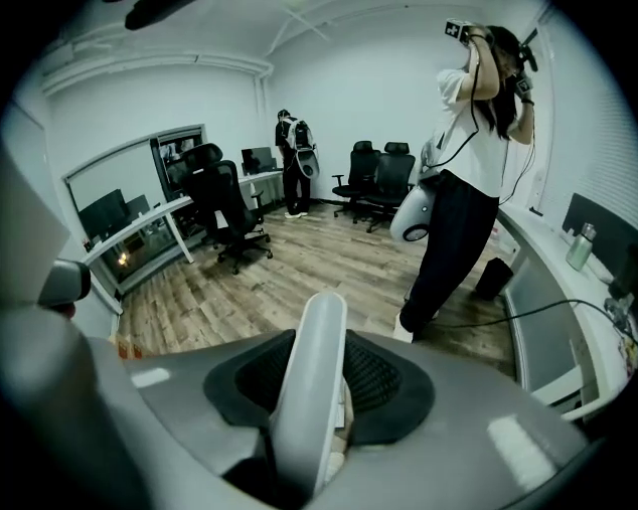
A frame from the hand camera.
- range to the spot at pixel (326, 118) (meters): 2.0
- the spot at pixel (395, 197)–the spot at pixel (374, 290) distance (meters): 1.3
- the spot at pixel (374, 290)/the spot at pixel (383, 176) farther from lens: spot at pixel (383, 176)
